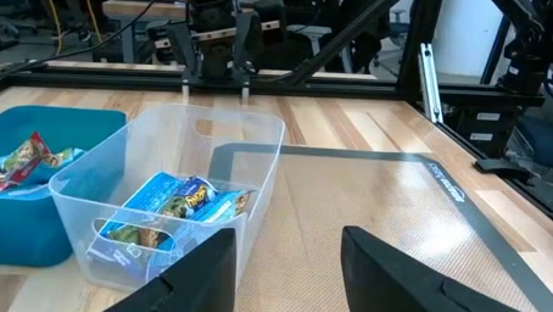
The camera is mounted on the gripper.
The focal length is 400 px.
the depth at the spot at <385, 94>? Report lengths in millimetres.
781 mm
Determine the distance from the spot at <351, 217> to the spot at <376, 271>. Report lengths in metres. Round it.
0.33 m
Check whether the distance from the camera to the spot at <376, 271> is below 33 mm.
no
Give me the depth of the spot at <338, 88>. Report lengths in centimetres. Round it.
77 cm
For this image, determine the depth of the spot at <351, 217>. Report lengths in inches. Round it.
16 in
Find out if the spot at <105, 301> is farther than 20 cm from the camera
yes
